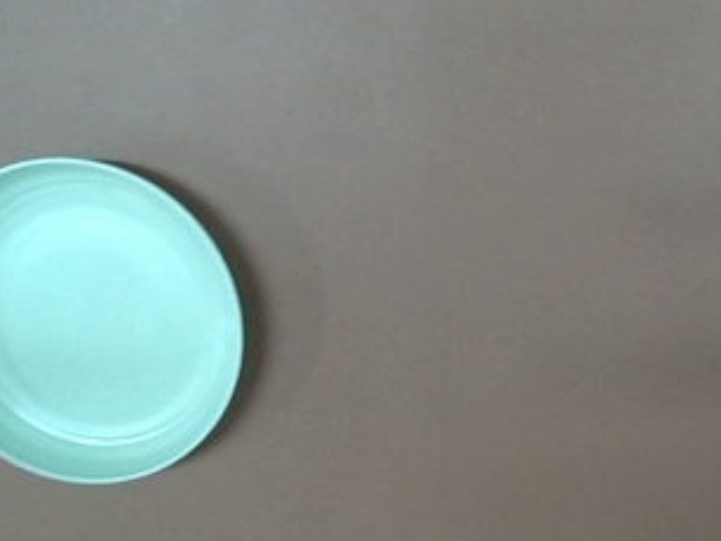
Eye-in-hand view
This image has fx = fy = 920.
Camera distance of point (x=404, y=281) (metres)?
approximately 0.563 metres

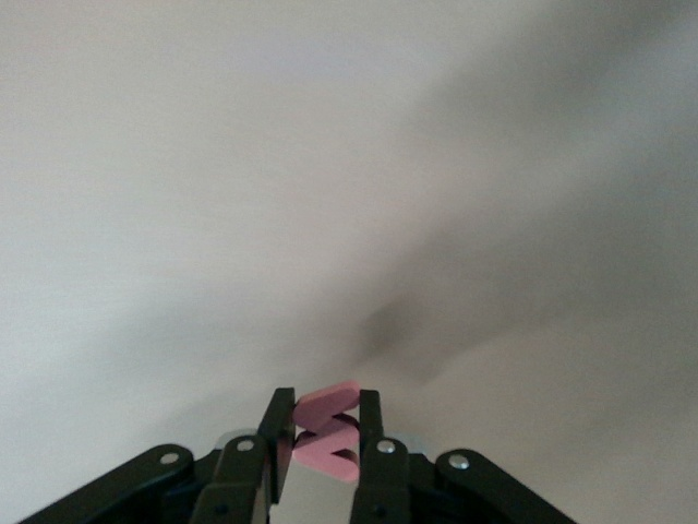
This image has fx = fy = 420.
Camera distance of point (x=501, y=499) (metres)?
approximately 0.095 metres

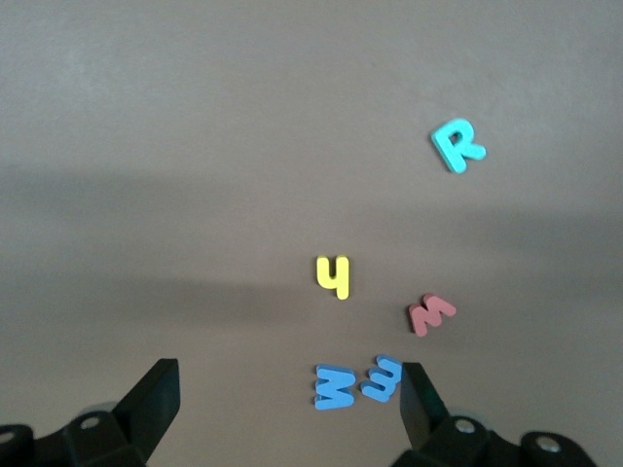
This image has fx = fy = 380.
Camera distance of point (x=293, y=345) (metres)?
approximately 0.302 metres

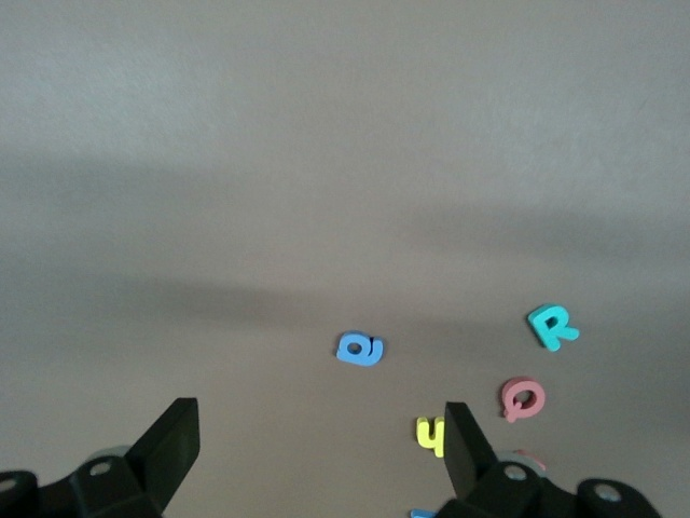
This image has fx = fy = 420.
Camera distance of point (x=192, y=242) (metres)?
approximately 0.303 metres

